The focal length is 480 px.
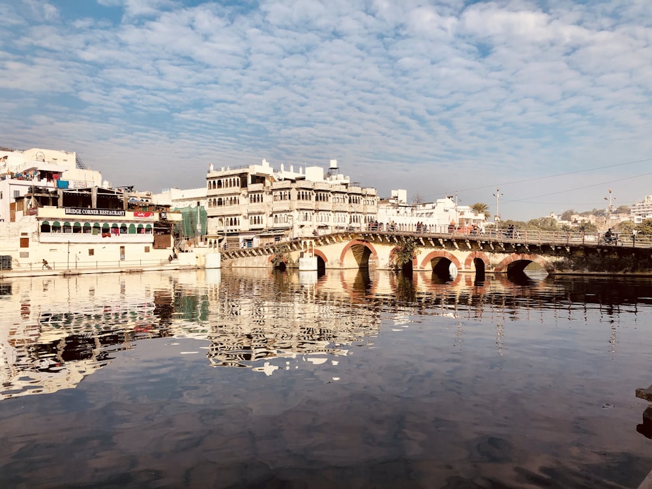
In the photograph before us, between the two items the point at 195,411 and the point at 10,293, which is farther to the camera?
the point at 10,293

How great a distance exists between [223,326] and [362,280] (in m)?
33.7

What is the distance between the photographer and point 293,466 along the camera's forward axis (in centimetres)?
921

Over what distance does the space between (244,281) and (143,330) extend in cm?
3097

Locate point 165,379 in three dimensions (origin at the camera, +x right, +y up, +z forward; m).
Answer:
(-4.99, -4.20, 14.91)

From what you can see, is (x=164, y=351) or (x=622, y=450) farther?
(x=164, y=351)

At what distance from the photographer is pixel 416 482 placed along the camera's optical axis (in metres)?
8.63

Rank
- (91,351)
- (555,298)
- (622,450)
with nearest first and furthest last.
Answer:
(622,450)
(91,351)
(555,298)

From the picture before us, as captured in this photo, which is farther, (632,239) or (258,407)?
(632,239)

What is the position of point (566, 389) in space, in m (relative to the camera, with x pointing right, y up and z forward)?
(6.88, -4.14, 13.72)

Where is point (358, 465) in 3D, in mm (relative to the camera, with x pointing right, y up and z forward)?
(632, -4248, 9219)

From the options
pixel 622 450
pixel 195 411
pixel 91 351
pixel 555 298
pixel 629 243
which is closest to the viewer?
pixel 622 450

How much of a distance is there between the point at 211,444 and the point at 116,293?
34798mm

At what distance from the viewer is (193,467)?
919 cm

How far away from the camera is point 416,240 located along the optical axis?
218 ft

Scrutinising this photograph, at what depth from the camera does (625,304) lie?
32281 mm

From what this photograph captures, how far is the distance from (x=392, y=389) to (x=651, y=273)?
5073 cm

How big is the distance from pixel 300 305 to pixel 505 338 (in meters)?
15.2

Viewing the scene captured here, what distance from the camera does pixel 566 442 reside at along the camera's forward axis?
10172 millimetres

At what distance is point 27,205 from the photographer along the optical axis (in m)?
68.6

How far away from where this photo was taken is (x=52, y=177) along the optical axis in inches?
3039

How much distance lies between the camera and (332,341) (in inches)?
803

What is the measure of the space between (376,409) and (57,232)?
2690 inches
